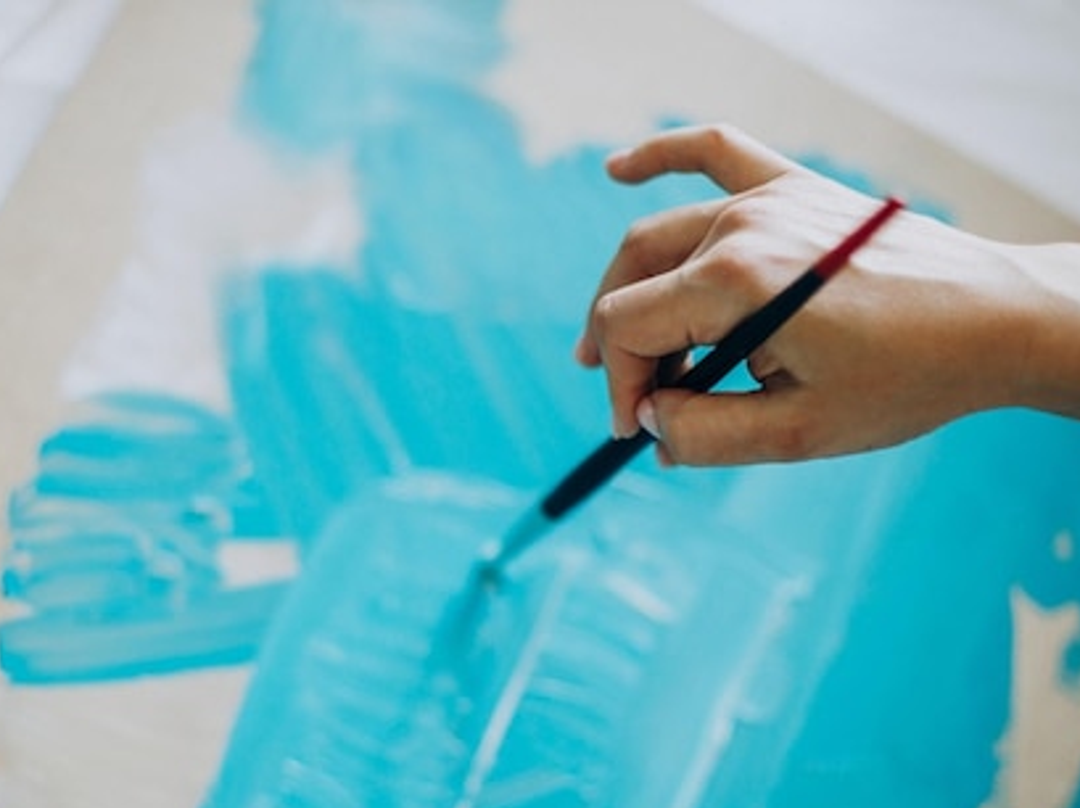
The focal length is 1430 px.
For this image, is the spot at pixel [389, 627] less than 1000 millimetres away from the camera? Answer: yes
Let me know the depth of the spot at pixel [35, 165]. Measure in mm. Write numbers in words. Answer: four hundred ninety-two millimetres
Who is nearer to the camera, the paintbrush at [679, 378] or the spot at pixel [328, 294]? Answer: the paintbrush at [679, 378]
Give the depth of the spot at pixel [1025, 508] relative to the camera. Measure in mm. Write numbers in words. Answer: four hundred ninety-eight millimetres
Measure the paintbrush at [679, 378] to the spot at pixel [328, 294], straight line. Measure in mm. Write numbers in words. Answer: one hundred forty-six millimetres
